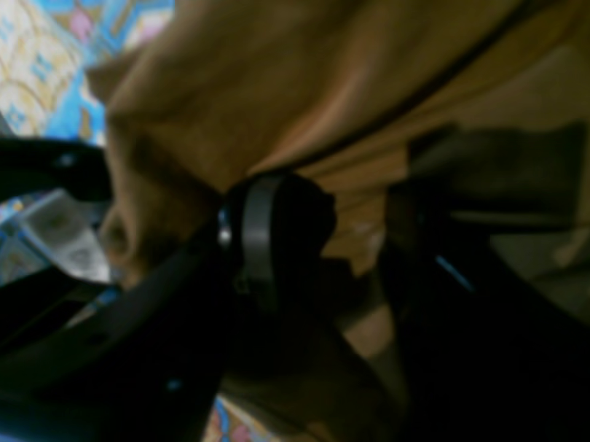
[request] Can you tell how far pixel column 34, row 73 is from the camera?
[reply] 16.5 cm
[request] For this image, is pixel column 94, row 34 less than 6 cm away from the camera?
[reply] No
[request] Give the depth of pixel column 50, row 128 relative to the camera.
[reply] 16.9 cm
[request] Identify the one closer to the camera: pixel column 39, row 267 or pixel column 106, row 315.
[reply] Pixel column 106, row 315
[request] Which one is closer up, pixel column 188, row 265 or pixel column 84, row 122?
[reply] Pixel column 188, row 265
